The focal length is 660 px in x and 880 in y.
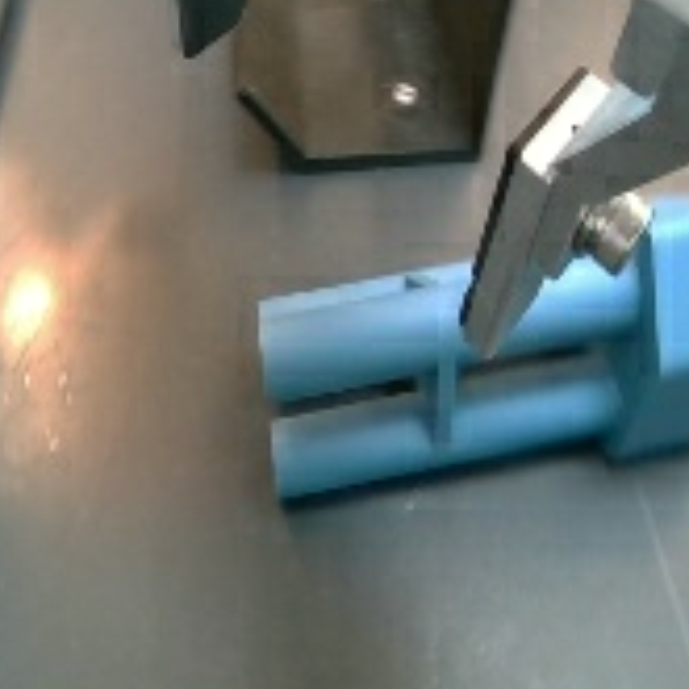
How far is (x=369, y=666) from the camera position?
195mm

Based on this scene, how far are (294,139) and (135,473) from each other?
0.12m

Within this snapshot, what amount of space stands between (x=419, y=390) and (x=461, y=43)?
134 millimetres

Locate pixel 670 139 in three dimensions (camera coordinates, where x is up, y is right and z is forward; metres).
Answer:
(0.022, 0.045, 0.093)

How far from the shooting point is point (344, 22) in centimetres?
31.9

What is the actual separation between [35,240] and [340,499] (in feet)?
0.49

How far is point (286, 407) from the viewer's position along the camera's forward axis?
0.23 metres

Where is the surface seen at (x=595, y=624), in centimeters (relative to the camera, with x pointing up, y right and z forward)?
(-6.2, 7.4, 20.5)

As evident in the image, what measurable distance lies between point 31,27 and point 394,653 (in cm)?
28.8

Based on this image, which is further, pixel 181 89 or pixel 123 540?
pixel 181 89

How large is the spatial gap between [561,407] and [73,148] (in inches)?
8.57

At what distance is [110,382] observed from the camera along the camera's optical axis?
23.0 cm

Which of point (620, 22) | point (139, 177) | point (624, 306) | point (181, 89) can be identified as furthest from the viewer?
point (620, 22)

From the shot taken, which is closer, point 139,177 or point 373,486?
point 373,486

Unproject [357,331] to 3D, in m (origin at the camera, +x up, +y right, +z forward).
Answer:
(0.003, 0.003, 0.185)

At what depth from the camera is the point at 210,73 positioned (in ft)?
1.01

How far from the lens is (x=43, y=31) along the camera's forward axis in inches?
12.52

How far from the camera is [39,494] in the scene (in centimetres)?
21.0

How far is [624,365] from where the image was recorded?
0.21 metres

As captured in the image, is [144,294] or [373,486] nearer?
[373,486]

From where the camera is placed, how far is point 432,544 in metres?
0.21

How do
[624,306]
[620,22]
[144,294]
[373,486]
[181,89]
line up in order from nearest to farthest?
1. [624,306]
2. [373,486]
3. [144,294]
4. [181,89]
5. [620,22]

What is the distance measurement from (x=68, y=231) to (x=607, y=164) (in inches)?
8.75
